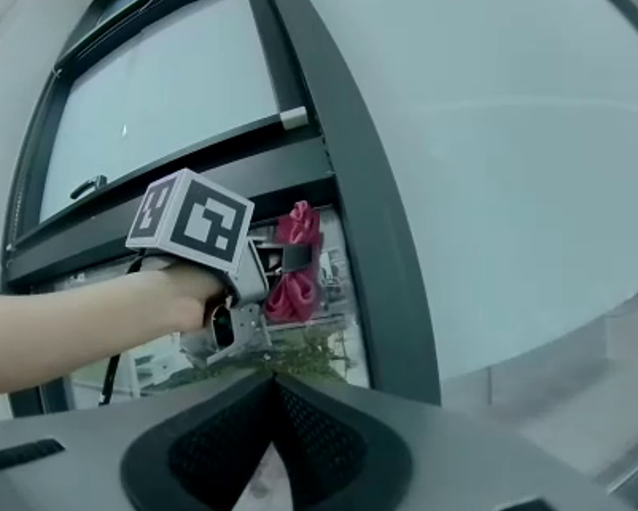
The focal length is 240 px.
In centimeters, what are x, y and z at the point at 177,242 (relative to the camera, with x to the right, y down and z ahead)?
(-9.5, -0.9, 14.4)

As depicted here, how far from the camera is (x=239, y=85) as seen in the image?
15.89 inches

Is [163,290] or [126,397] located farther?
[126,397]

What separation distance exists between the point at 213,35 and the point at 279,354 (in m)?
0.74

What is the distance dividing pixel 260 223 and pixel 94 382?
2.145ft

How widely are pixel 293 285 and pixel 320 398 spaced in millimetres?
205

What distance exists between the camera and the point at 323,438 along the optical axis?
7.1cm

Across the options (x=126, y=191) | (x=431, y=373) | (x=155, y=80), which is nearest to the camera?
(x=431, y=373)

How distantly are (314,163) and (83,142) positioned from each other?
70.8cm

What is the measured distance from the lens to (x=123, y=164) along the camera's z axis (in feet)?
1.36

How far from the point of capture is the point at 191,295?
16.7 cm

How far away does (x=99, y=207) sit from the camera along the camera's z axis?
0.33 metres

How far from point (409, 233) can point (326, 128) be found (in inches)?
6.17

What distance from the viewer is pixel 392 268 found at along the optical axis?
0.25m

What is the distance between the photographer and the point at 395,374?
233mm

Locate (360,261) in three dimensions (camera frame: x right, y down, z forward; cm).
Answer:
(4.3, 0.7, 25.0)

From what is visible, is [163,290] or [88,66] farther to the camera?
[88,66]

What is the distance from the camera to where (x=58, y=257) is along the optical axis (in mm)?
320

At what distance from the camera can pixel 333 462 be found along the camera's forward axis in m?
0.07

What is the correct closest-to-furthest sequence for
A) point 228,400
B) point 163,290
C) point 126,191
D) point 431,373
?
1. point 228,400
2. point 163,290
3. point 431,373
4. point 126,191

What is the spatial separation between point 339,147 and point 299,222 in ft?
0.34

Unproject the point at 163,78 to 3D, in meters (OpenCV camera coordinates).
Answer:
(-0.372, -0.448, 0.437)

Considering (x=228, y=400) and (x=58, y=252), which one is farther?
(x=58, y=252)
